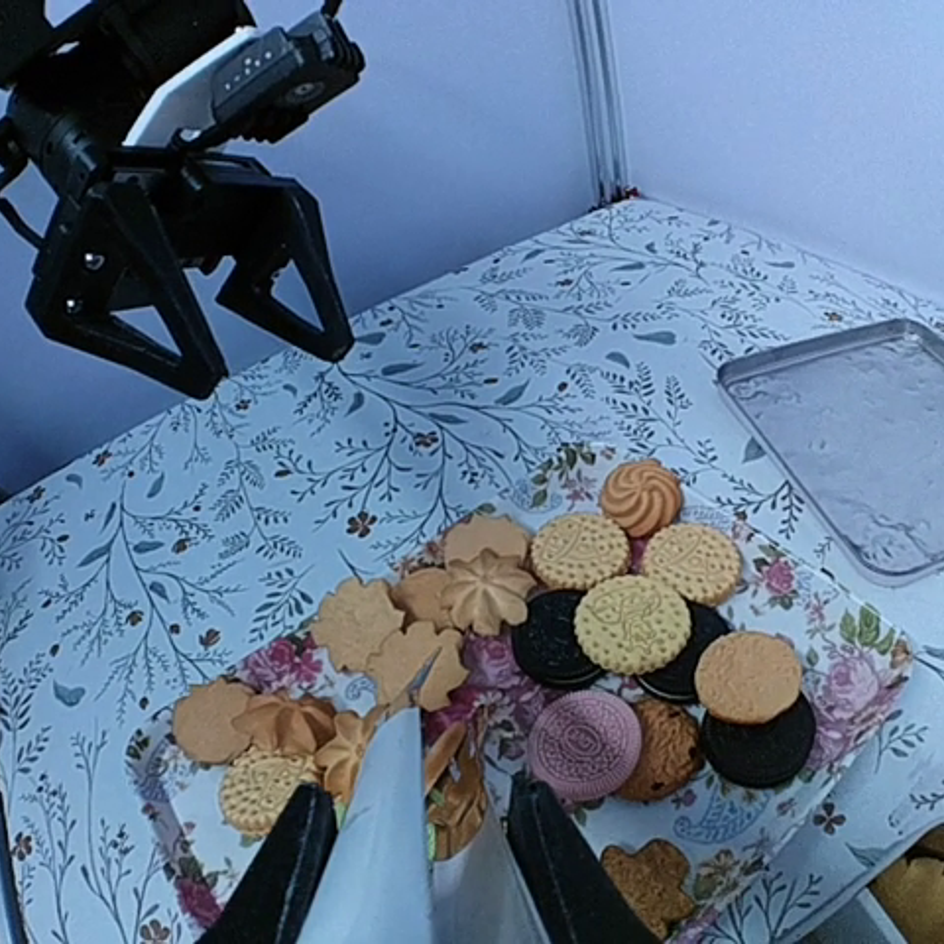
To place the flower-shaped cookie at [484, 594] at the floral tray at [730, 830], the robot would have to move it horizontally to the right in the image.
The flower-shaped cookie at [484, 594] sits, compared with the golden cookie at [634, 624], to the left in the photo.
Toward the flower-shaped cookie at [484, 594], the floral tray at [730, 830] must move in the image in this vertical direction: up.
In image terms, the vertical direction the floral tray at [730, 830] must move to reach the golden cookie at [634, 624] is up.
